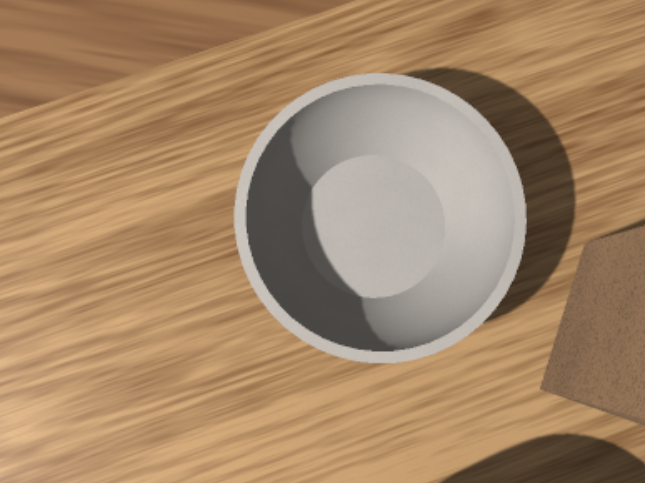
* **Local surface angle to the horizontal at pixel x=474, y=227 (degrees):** 56°
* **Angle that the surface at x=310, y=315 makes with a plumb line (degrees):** 26°
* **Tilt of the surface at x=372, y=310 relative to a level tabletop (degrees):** 52°
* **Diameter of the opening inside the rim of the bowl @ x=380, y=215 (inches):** 3.0 inches
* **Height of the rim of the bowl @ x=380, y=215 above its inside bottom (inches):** 1.1 inches
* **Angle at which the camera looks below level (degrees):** 85°
